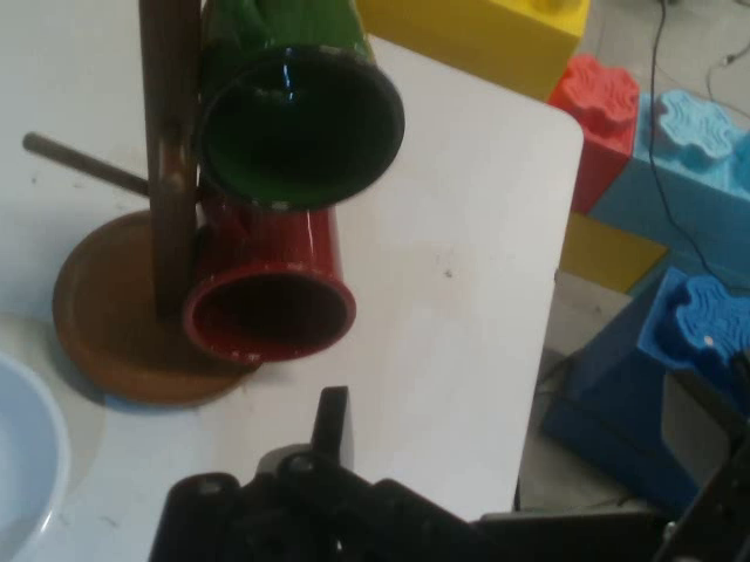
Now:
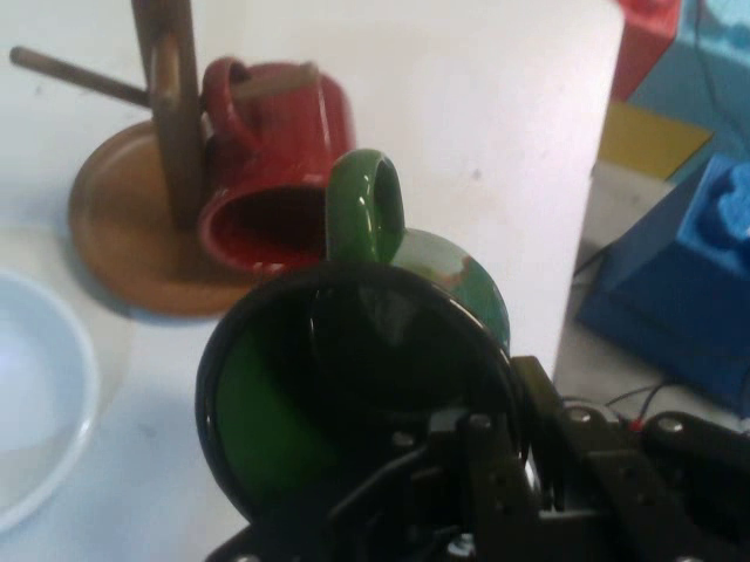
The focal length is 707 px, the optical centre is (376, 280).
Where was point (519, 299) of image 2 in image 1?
[490, 395]
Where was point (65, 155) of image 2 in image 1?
[52, 242]
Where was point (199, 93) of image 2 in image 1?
[197, 185]
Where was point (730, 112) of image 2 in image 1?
[683, 231]
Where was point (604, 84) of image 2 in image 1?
[567, 198]
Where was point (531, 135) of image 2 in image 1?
[500, 240]
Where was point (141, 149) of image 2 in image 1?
[130, 238]
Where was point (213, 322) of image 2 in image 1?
[187, 412]
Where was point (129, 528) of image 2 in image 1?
out of view
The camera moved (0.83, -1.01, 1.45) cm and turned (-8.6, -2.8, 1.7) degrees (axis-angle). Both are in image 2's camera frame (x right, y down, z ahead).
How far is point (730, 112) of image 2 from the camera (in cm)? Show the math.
Match in image 1: (683, 231)
Lens distortion: small
Without the rotation = (683, 231) rotated by (8.6, 2.8, -1.7) degrees = (730, 110)
Disparity in y = 110 - 112 = -2 px, too small to triangulate
Estimated depth ≈ 106.0 cm
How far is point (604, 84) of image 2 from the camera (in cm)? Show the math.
Match in image 1: (567, 198)
Lens distortion: small
Without the rotation = (567, 198) rotated by (8.6, 2.8, -1.7) degrees = (607, 79)
Disparity in y = 79 - 84 = -5 px, too small to triangulate
Estimated depth ≈ 59.1 cm
